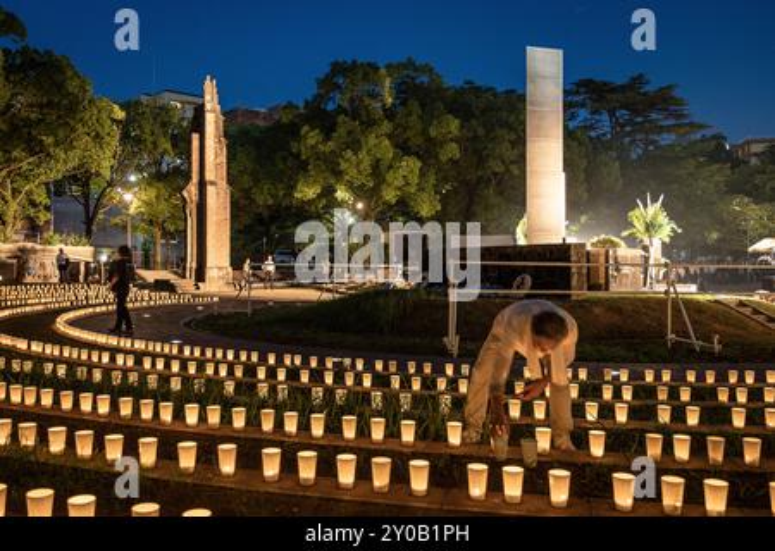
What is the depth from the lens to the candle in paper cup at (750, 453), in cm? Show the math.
Edges: (752, 437), (752, 465)
Actual span across the view ≈ 18.5 cm
Apparent span = 465 − 437 = 28 px
Focal length ≈ 710 px
Distance = focal length × actual span / apparent span = 710 × 18.5 / 28 = 469.1 cm
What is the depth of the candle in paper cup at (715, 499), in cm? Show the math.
Edges: (715, 478), (715, 515)
Actual span across the view ≈ 18.4 cm
Apparent span = 515 − 478 = 37 px
Distance = focal length × actual span / apparent span = 710 × 18.4 / 37 = 353.1 cm
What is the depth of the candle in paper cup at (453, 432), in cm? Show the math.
Edges: (454, 421), (454, 446)
Actual span across the view ≈ 17.5 cm
Apparent span = 446 − 421 = 25 px
Distance = focal length × actual span / apparent span = 710 × 17.5 / 25 = 497.0 cm
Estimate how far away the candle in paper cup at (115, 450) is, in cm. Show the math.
Edges: (114, 433), (114, 463)
Actual span across the view ≈ 17.9 cm
Apparent span = 463 − 433 = 30 px
Distance = focal length × actual span / apparent span = 710 × 17.9 / 30 = 423.6 cm
